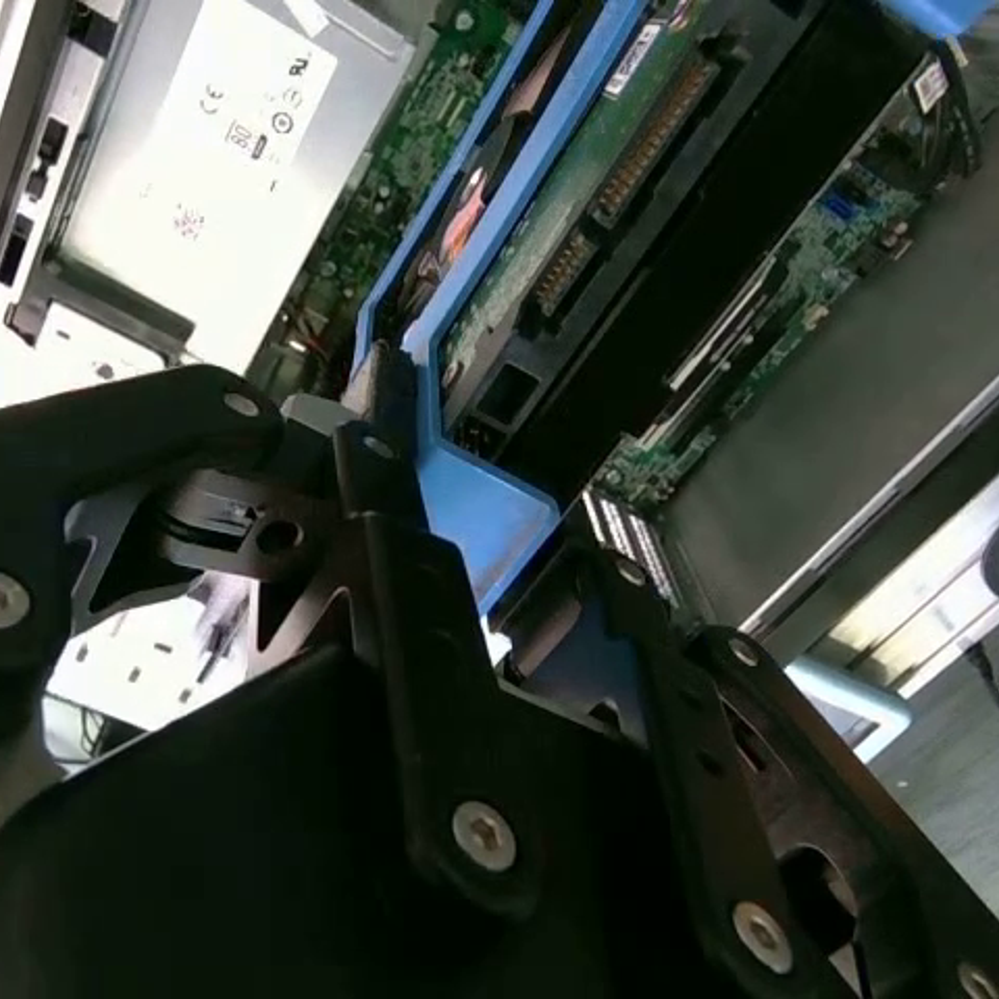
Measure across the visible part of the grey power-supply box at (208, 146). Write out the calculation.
Physical size ≈ 7.5 cm
Endpoints: (113, 95), (327, 211)
Size in pixels = sqrt((327 - 113)^2 + (211 - 95)^2) = 243 px
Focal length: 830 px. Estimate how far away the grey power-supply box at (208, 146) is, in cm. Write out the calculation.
Depth = focal length * physical size / size in pixels = 830 * 7.5 / 243 = 25.6 cm
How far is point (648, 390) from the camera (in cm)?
13.6
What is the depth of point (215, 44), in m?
0.251
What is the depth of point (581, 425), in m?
0.140
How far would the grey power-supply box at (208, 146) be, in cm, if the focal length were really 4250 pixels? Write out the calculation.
Depth = focal length * physical size / size in pixels = 4250 * 7.5 / 243 = 131.2 cm
